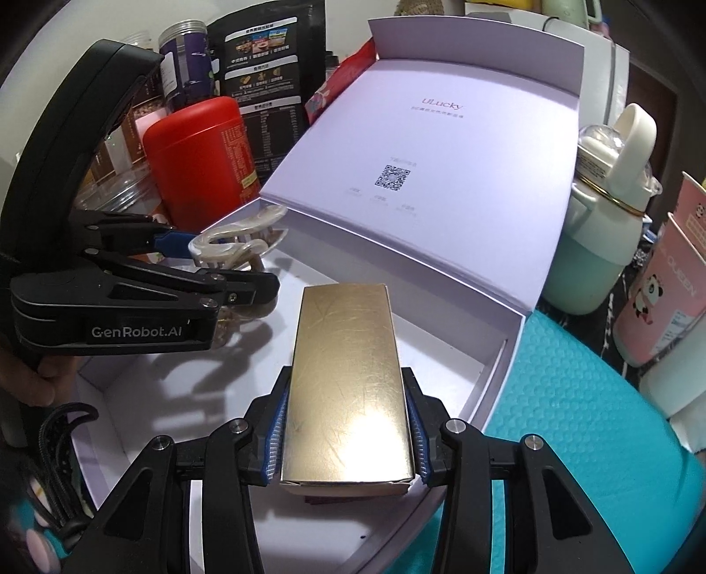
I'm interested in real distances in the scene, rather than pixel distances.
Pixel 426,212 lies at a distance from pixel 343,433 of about 127 mm.
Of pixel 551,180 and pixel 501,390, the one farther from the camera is pixel 551,180.
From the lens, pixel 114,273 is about 77 mm away.
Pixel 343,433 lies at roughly 84 mm from the camera.
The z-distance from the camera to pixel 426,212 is 150 mm.
